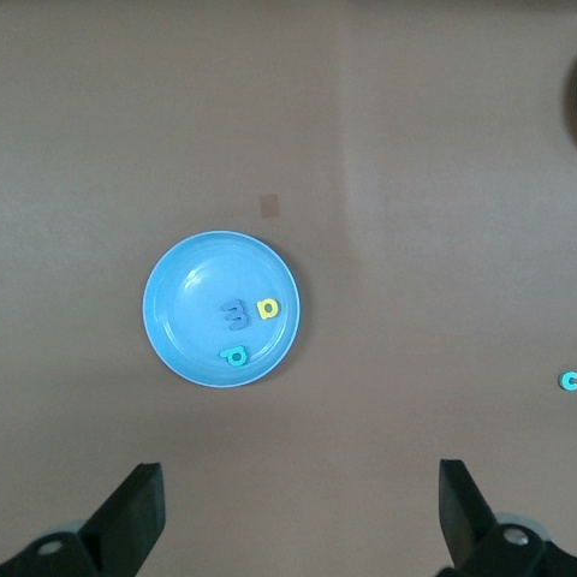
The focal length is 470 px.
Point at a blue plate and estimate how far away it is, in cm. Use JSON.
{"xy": [221, 303], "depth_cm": 60.7}
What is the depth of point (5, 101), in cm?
60.0
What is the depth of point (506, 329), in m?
0.617
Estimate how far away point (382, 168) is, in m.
0.609
